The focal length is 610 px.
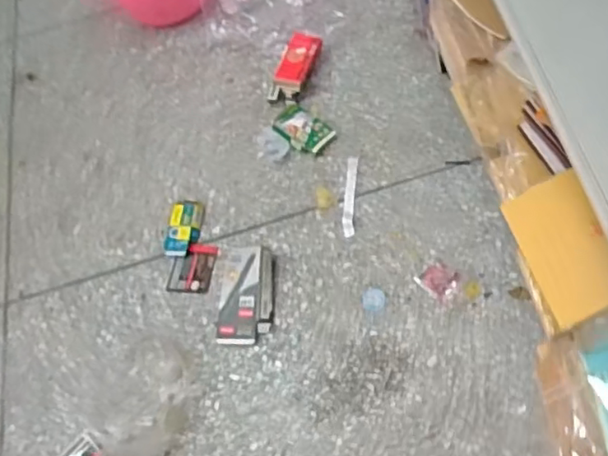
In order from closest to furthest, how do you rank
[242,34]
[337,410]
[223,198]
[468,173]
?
1. [337,410]
2. [468,173]
3. [223,198]
4. [242,34]

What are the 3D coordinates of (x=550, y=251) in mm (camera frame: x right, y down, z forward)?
(310, 30, 728)

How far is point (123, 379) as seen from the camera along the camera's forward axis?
1.266m

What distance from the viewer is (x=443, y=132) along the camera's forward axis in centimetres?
130.8

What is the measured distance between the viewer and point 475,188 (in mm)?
1241

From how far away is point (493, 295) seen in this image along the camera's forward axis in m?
1.143

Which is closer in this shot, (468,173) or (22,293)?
(468,173)

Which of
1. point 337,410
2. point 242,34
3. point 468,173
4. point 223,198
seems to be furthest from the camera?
point 242,34

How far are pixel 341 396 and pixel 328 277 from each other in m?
0.236

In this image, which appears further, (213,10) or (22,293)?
(213,10)

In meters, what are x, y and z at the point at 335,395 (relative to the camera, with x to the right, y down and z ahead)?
(0.063, 0.311, 1.153)

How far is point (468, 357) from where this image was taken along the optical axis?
111.6 centimetres

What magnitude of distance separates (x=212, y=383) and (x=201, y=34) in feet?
2.834

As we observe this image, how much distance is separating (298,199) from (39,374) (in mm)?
622

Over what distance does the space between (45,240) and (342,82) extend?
747mm

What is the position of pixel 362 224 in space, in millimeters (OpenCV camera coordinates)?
(127, -8, 1283)

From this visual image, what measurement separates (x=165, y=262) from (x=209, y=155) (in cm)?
26.0

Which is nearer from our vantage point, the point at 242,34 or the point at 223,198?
the point at 223,198

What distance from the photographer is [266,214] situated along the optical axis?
4.558ft

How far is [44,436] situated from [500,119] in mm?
1048

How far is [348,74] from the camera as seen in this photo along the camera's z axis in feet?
4.725

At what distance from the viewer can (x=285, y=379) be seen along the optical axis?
119.3cm

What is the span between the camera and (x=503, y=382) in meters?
1.079
